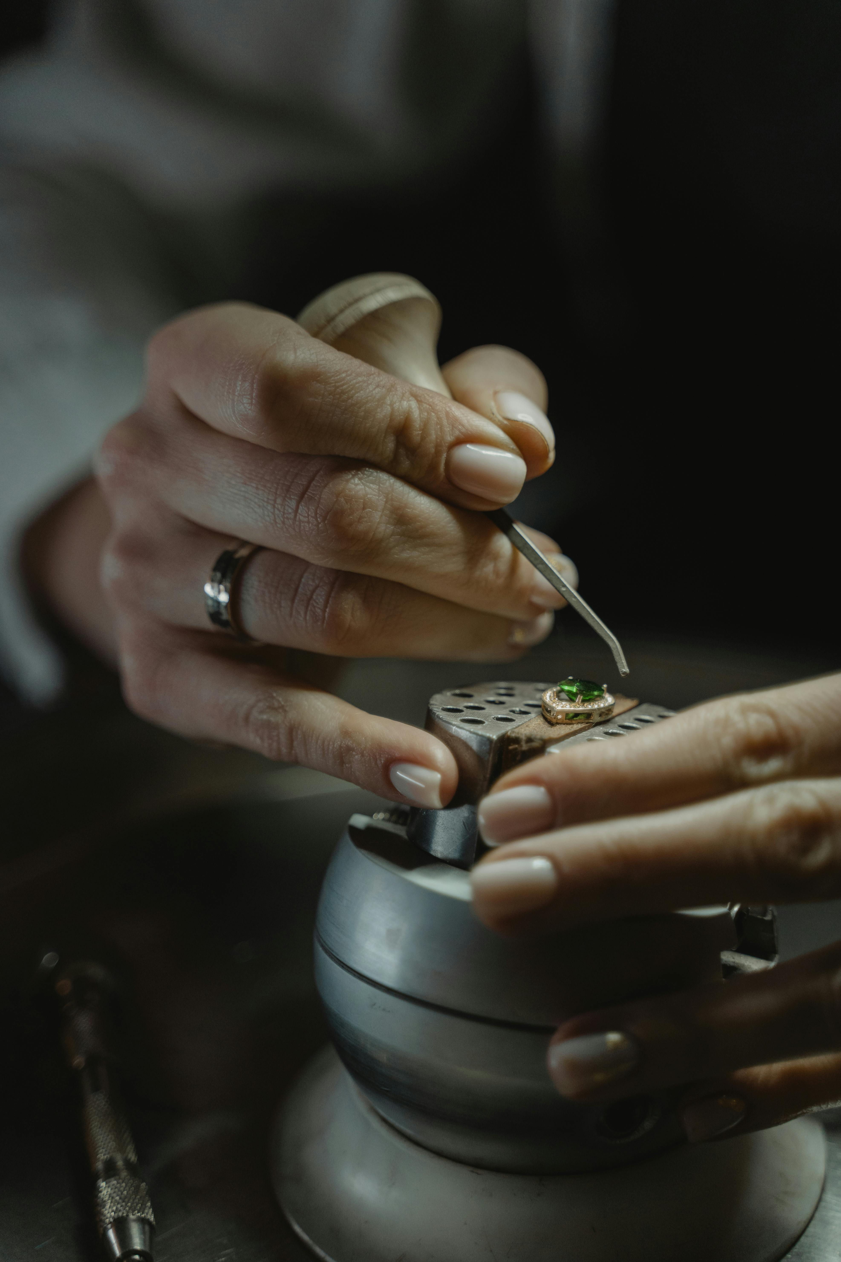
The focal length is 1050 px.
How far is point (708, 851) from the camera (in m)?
0.145
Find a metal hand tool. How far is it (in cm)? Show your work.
Position in the image: (411, 356)
Endpoints: (347, 280), (627, 670)
Apparent size = sqrt((627 - 347)**2 + (670 - 280)**2) = 480 px
Real size ~ 9.5 cm
Depth = focal length * real size / apparent size = 1050 * 9.5 / 480 = 20.8 cm
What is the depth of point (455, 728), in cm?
16.6
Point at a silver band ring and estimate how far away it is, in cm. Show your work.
Position in the image: (227, 586)
Endpoints: (219, 630), (235, 539)
Apparent size = sqrt((235 - 219)**2 + (630 - 539)**2) = 92 px
Real size ~ 2.0 cm
Depth = focal length * real size / apparent size = 1050 * 2.0 / 92 = 22.8 cm
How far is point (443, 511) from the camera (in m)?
0.208
